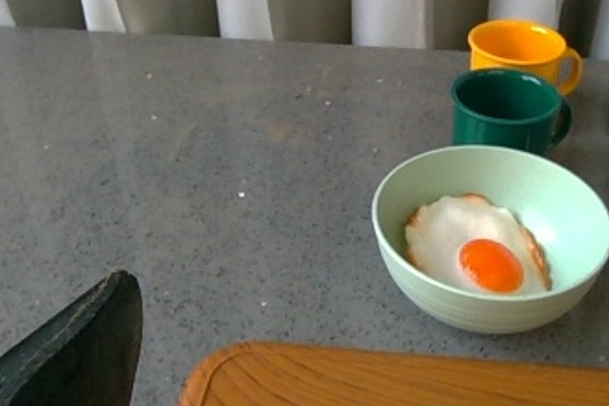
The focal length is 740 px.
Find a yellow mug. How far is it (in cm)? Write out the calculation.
Location: (528, 47)
Opposite edges: (468, 36), (583, 67)
Size in pixels = √((583 − 468)² + (67 − 36)²) = 119 px
Real size ≈ 9.7 cm
Distance = focal length × real size / size in pixels = 740 × 9.7 / 119 = 60.3 cm
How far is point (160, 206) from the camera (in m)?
0.502
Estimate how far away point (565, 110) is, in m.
0.525
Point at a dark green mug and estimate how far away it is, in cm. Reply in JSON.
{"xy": [528, 104], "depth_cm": 52.3}
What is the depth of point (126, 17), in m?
0.718
